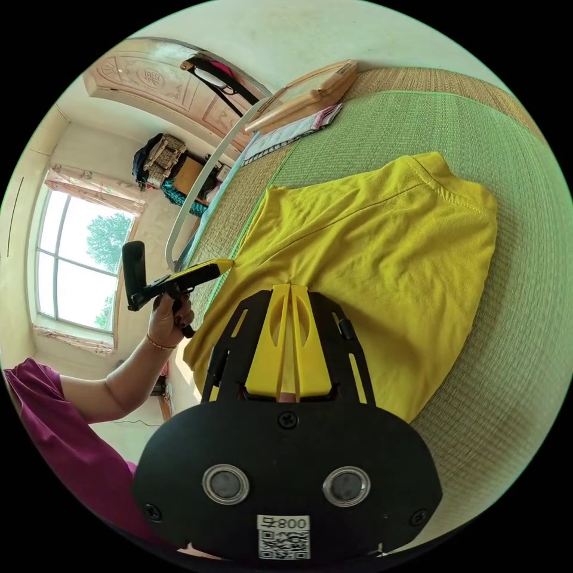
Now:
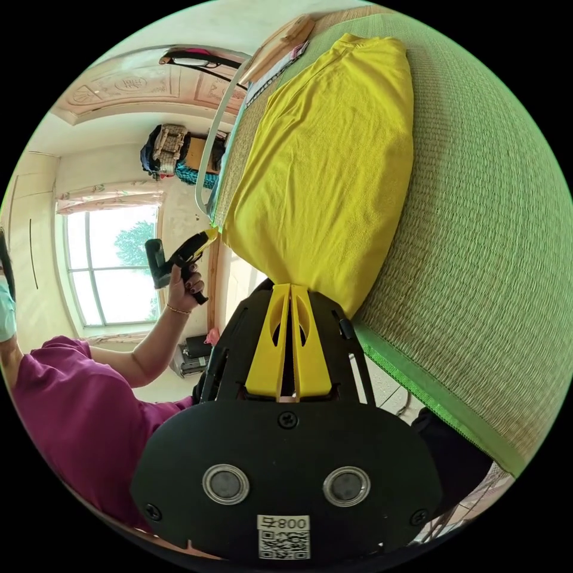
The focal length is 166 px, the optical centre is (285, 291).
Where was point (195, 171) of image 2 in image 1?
[181, 195]
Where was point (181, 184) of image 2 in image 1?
[164, 200]
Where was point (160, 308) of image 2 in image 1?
[114, 321]
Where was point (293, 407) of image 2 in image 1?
on the gripper
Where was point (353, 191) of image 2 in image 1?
hidden
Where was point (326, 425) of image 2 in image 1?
on the gripper
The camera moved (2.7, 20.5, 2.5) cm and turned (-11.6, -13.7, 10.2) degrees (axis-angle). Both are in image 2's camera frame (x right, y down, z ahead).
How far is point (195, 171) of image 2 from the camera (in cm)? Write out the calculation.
In image 1: (181, 195)
Lens distortion: too large to triangulate
Estimated depth ≈ 152.2 cm
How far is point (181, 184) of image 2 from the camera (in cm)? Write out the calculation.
In image 1: (164, 200)
Lens distortion: too large to triangulate
Estimated depth ≈ 188.8 cm
